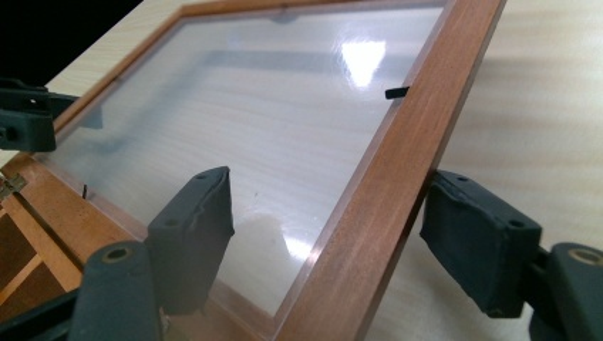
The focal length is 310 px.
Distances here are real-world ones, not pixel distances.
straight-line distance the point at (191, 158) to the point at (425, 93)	6 inches
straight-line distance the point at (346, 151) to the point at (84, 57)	20 inches
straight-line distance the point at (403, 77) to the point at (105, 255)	7 inches
